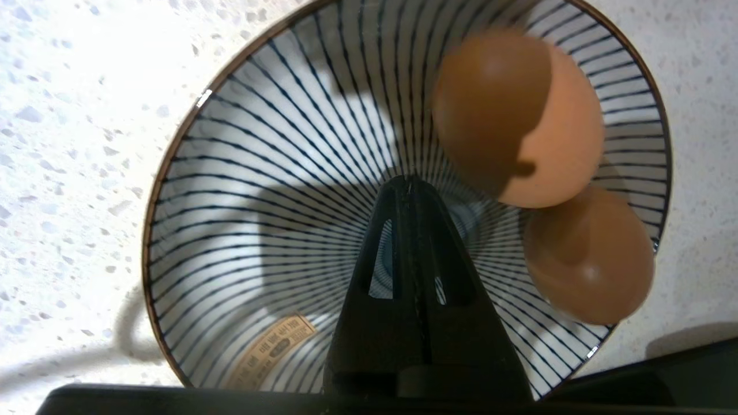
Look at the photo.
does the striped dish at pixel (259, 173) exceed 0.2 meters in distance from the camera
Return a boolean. false
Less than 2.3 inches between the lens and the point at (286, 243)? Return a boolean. false
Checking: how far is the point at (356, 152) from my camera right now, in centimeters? The point at (356, 152) sits about 12.8 centimeters away.
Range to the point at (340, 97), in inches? 4.7 inches, roughly.
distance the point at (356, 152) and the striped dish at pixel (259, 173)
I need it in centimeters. About 3.3 centimeters.
